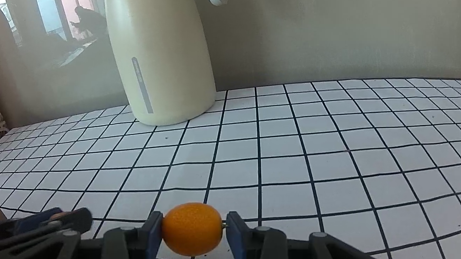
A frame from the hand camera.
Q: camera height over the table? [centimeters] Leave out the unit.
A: 15.6
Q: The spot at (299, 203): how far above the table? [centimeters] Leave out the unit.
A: 0.0
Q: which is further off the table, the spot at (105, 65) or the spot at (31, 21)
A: spot at (31, 21)
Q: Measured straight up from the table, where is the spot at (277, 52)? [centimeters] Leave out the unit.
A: 4.8
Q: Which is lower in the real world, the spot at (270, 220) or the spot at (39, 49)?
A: spot at (270, 220)
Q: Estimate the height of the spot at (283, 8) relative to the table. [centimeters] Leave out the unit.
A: 12.2
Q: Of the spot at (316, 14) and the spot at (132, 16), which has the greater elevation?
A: spot at (132, 16)
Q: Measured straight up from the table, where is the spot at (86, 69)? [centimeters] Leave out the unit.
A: 8.1
